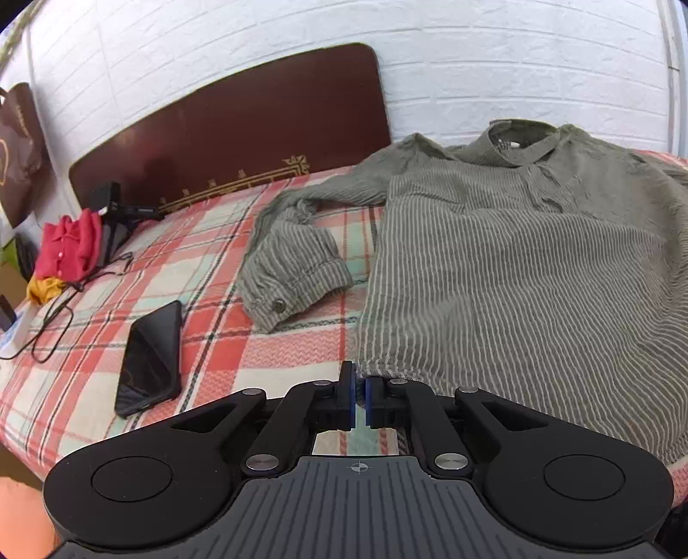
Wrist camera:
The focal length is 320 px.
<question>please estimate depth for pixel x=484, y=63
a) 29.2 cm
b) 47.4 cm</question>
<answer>b) 47.4 cm</answer>
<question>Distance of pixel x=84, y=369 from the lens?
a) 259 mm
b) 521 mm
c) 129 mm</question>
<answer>a) 259 mm</answer>
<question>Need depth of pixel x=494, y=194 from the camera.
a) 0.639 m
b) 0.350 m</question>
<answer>b) 0.350 m</answer>
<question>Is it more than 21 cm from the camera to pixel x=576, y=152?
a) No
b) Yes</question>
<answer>b) Yes</answer>
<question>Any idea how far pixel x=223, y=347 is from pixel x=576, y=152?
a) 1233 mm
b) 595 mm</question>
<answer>b) 595 mm</answer>
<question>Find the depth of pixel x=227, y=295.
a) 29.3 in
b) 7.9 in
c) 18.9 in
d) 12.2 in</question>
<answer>d) 12.2 in</answer>
